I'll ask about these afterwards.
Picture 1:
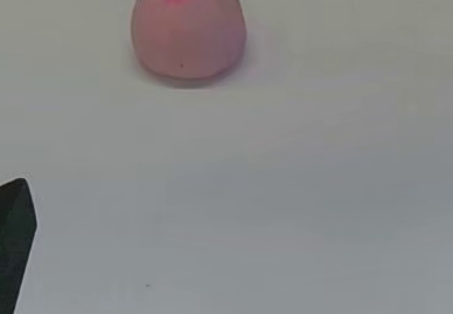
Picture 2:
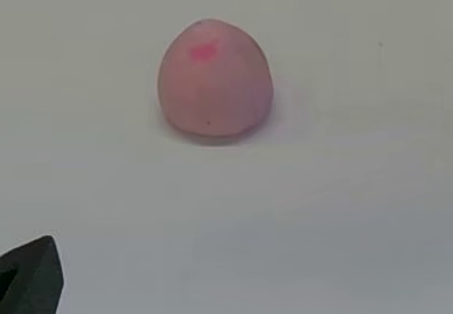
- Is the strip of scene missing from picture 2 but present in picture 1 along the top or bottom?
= bottom
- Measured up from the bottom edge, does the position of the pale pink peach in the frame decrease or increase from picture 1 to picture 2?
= decrease
